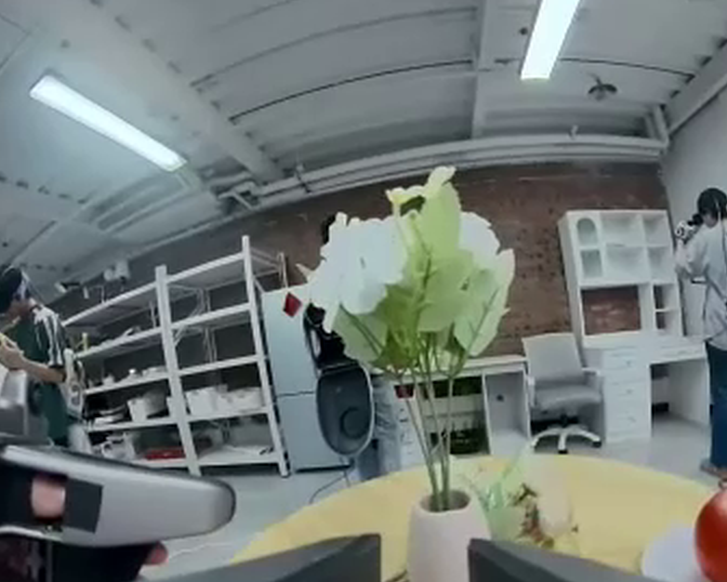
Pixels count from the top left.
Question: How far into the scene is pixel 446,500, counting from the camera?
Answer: Approx. 0.16 meters

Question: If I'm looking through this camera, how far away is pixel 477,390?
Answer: Approx. 2.51 meters

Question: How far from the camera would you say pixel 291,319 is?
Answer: Approx. 2.58 meters

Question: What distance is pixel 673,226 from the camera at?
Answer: Approx. 2.34 meters

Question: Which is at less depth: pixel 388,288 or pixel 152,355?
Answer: Pixel 388,288

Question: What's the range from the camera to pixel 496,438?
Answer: Approx. 2.20 meters

